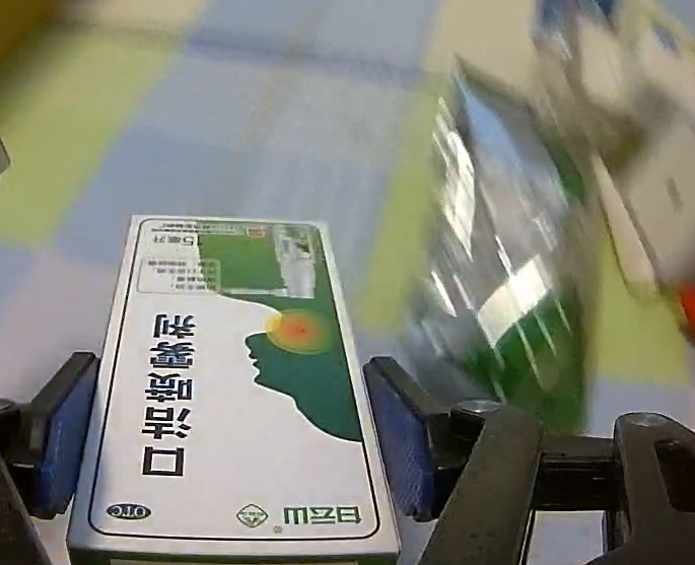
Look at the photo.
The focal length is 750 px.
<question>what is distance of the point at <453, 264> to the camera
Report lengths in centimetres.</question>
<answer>30.5</answer>
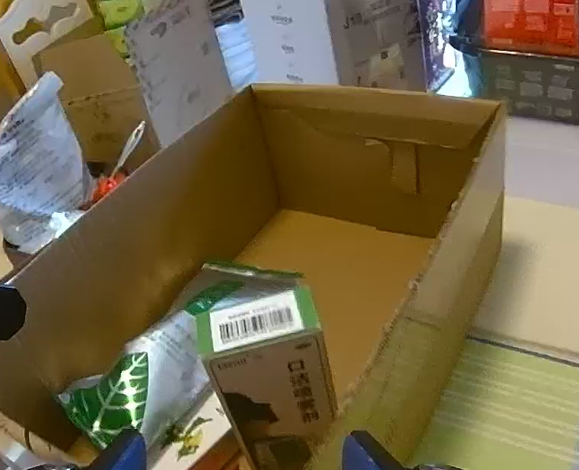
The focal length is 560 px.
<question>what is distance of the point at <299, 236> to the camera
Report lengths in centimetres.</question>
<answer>49.9</answer>
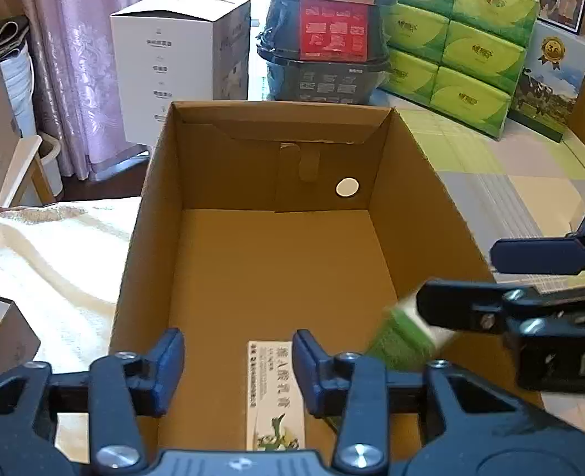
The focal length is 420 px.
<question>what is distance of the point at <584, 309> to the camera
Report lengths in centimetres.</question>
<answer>10.1</answer>
